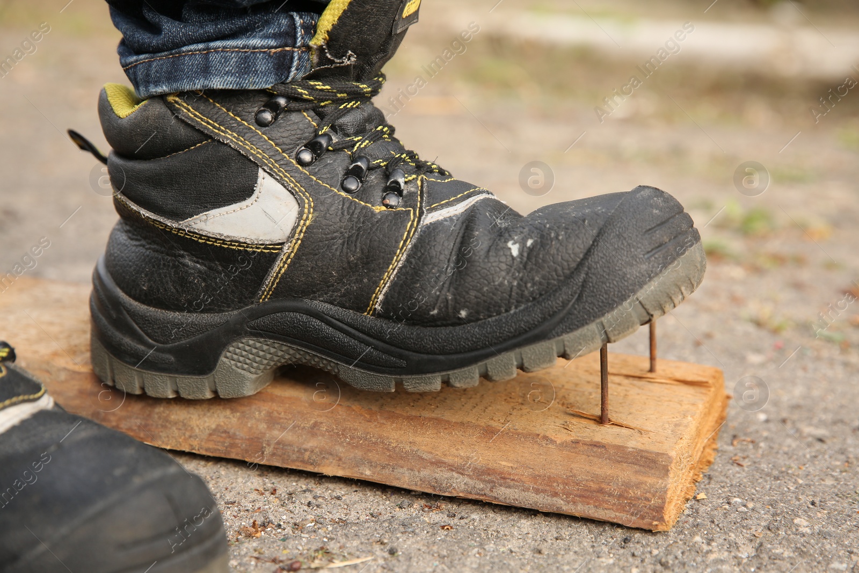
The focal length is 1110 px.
In this picture, how far from the camera is the white leather patch at (253, 216)? Report lengths in metres. Format: JSON
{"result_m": 0.547}
Please give distance of the surface at (187, 312) from the rusty nail at (604, 384). Report lengths in metres. Format: JSON
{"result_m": 0.219}
the camera and the surface at (519, 305) less than 1 meter apart? Format: JSON
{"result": true}
distance from camera to the boot lace at (339, 134)? Report lengths in metres. Format: JSON
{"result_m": 0.556}
